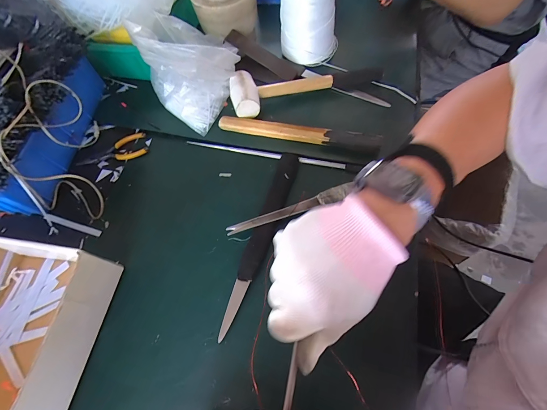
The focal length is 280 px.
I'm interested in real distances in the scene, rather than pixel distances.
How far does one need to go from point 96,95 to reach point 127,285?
364 millimetres

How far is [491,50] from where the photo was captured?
2.501 ft

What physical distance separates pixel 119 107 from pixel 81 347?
1.311 feet

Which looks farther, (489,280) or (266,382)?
(489,280)

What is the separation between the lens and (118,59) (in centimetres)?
51.0

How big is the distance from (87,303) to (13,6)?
451 millimetres

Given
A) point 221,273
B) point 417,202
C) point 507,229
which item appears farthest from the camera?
point 507,229

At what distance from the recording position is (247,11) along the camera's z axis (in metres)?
0.475

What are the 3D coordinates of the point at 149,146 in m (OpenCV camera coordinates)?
(-0.214, -0.101, 0.474)

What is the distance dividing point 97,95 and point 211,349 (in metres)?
0.489

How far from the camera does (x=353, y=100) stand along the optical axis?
480 mm

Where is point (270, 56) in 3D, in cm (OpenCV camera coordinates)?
(-0.6, -26.3, 48.7)

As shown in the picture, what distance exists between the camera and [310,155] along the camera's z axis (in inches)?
16.84

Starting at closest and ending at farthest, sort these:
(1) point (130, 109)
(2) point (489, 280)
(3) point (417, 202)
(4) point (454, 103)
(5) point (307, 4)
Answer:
1. (3) point (417, 202)
2. (4) point (454, 103)
3. (5) point (307, 4)
4. (1) point (130, 109)
5. (2) point (489, 280)

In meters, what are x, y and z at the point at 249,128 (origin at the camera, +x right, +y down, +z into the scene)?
(-0.039, -0.124, 0.446)

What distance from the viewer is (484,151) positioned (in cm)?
28.2

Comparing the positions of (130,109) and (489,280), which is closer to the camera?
(130,109)

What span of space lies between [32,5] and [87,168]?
0.253 metres

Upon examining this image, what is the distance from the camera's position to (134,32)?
408mm

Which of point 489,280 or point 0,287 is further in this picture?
point 489,280

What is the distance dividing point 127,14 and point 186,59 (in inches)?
6.33

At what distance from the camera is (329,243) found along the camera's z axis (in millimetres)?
216

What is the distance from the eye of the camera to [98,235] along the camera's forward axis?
0.409m
